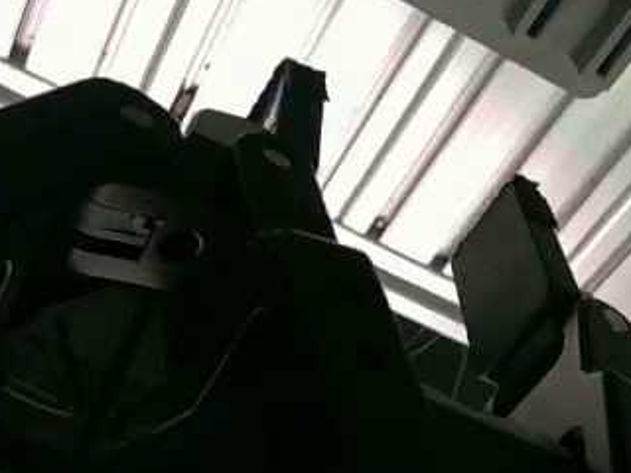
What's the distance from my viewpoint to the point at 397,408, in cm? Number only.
7.6

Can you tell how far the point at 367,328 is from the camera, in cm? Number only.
8.4

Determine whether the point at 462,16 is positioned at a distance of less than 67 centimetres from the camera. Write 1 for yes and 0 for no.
1

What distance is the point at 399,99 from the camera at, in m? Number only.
0.379

